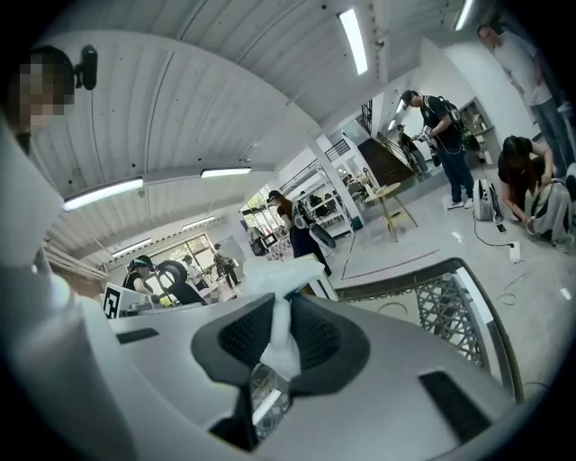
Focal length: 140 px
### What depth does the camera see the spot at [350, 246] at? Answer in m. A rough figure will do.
About 2.5 m from the camera.

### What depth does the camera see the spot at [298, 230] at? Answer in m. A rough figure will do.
About 1.8 m from the camera.

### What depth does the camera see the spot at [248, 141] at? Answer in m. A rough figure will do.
About 2.5 m from the camera.

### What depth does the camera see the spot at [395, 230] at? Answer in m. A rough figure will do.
About 1.9 m from the camera.

